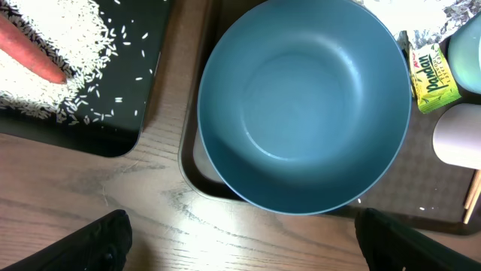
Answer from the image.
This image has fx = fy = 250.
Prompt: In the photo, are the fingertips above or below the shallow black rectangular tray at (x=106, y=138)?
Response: Below.

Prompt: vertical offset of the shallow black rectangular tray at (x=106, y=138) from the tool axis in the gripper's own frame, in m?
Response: 0.040 m down.

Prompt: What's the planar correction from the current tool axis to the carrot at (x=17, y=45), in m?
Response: 0.193 m left and 0.051 m up.

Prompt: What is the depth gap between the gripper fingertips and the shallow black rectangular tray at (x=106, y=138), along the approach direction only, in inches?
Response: ~6.0 in.

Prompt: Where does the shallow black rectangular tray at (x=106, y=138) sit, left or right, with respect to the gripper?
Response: Left.

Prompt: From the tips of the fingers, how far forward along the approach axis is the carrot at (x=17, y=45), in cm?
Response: ~15.0 cm.

